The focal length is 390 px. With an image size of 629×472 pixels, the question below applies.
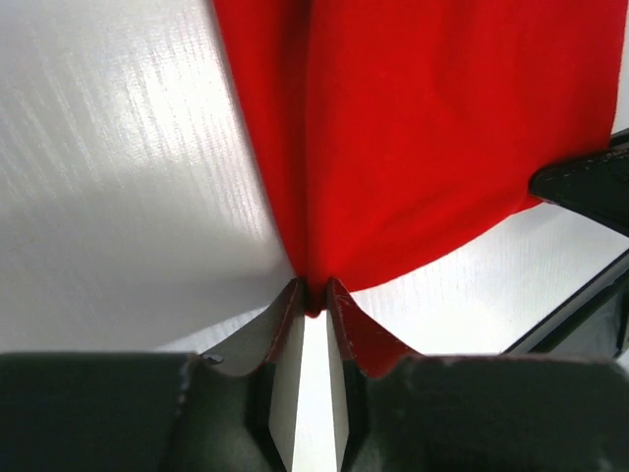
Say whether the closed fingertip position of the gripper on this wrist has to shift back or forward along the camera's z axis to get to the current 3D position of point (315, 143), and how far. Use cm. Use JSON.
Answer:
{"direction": "back", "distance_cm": 2.5}

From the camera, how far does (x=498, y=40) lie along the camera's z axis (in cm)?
15.0

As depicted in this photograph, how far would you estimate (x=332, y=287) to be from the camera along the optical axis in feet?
0.428

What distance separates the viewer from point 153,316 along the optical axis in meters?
0.126

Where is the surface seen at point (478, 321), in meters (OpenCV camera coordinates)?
(0.104, 0.047, 0.236)

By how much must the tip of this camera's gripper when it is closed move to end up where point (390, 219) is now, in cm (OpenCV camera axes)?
(3.4, -2.8, 0.8)

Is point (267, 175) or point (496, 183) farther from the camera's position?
point (496, 183)

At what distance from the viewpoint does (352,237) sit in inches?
5.77

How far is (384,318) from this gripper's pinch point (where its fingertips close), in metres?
0.058

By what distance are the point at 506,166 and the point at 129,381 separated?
0.638ft

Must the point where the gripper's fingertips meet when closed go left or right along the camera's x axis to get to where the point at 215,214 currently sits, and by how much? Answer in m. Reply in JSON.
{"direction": "left", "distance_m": 0.030}

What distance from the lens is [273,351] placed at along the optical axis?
7.9 centimetres

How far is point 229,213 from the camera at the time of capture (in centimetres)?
12.9

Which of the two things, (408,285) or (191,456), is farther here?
(408,285)

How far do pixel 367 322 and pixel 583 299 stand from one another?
0.323 meters

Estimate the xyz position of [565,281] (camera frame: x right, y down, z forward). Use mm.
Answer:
(196, 28, 288)

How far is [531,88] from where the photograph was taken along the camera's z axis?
17.0 cm

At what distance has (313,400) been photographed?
0.588 ft

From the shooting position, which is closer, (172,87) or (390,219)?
(172,87)

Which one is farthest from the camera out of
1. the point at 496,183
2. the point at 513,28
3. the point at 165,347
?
the point at 496,183

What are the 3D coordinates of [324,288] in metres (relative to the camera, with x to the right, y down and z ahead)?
(0.005, 0.017, 0.150)

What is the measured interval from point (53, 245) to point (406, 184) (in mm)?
122

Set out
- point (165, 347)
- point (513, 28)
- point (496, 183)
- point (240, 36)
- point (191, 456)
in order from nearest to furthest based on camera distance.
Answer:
point (191, 456) → point (240, 36) → point (165, 347) → point (513, 28) → point (496, 183)

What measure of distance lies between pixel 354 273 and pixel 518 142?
104mm

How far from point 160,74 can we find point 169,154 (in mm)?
22

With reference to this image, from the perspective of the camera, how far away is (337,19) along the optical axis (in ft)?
0.362

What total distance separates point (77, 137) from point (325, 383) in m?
0.141
